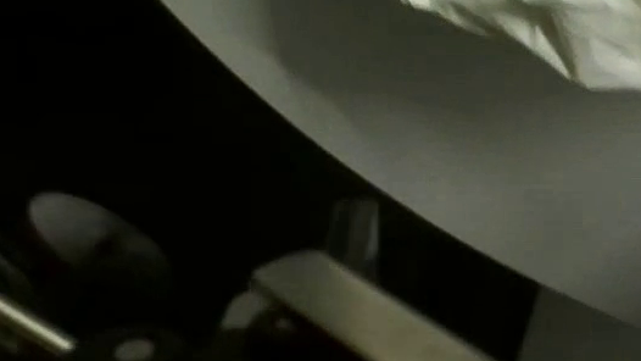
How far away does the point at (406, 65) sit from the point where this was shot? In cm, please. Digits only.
47.2
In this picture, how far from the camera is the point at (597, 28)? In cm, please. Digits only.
27.4
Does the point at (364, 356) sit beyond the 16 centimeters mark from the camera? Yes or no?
No.
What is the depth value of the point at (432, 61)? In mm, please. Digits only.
462
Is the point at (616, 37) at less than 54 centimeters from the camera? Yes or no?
Yes.
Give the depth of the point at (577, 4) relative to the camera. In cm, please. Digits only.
26.8
